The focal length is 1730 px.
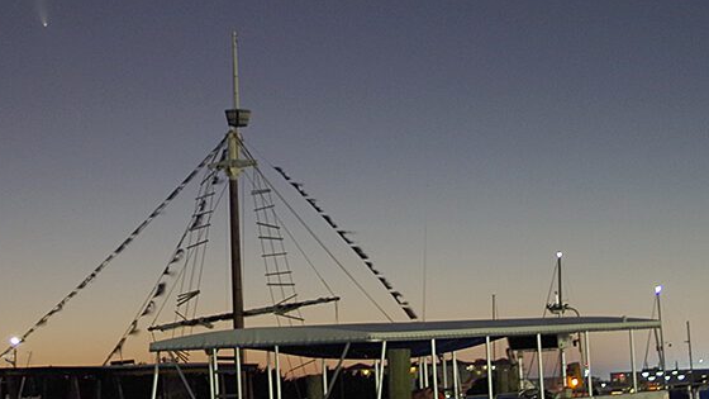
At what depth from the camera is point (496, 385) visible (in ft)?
95.4

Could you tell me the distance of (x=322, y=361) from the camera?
25309 millimetres

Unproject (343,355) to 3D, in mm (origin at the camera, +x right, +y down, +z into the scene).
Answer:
(-147, 2087, 23250)

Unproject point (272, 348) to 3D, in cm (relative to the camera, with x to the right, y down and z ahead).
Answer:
(-113, 206, 2392)

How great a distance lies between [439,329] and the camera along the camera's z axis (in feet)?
76.3

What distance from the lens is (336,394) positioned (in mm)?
38648

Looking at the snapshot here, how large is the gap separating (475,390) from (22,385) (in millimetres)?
9302

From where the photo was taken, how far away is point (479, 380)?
30108 millimetres

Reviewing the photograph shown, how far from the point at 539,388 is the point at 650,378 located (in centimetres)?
363

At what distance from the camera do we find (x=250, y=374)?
35663mm

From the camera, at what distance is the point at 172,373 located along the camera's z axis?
3620cm

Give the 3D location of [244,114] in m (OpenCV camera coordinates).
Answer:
(-2.34, -1.81, 36.91)

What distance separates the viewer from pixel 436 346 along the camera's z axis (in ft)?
80.3

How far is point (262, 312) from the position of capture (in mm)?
36768
